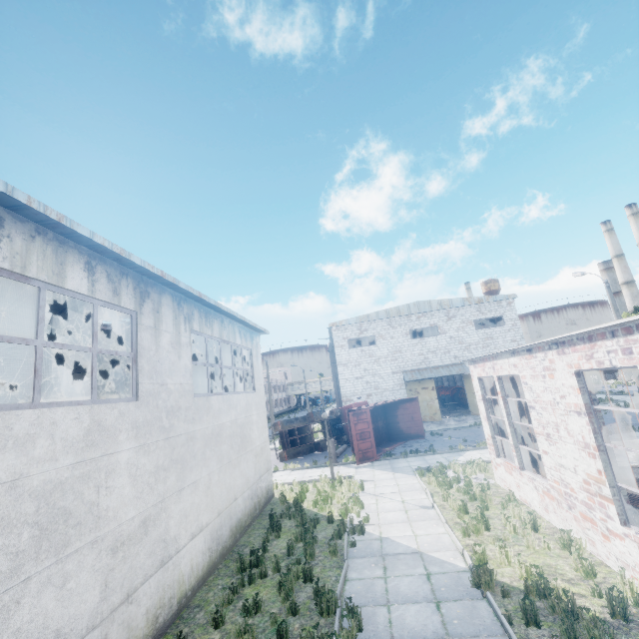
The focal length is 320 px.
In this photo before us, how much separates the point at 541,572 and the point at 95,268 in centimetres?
1121

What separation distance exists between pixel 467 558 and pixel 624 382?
48.7 m

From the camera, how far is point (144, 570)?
21.5ft

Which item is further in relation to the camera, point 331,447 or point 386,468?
point 331,447

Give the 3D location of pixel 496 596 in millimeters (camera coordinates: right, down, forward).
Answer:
(3657, 5718, 6594)

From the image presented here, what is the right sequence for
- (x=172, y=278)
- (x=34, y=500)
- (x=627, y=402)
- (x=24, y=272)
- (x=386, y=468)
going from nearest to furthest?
(x=34, y=500), (x=24, y=272), (x=172, y=278), (x=386, y=468), (x=627, y=402)

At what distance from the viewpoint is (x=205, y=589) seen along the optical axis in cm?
830

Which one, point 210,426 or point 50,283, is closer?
point 50,283

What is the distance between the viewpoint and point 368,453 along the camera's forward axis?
1916cm

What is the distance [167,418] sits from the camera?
8.10 m

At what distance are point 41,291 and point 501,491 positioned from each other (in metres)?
15.1

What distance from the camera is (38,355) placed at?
5164 mm

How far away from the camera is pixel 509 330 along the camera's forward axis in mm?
31656

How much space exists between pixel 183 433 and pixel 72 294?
15.0ft

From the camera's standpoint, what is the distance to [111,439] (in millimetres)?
6266

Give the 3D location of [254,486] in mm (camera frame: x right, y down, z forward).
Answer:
(-2656, 6792, 12977)

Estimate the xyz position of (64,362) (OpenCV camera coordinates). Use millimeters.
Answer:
(-14334, 2441, 17953)

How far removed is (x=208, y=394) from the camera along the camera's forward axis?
10.5 m

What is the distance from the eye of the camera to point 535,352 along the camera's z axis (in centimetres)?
861

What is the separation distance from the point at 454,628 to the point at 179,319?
372 inches

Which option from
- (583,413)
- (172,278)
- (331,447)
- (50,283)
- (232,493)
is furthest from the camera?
(331,447)

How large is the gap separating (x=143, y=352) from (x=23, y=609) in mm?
4533

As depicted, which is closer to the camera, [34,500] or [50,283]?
[34,500]
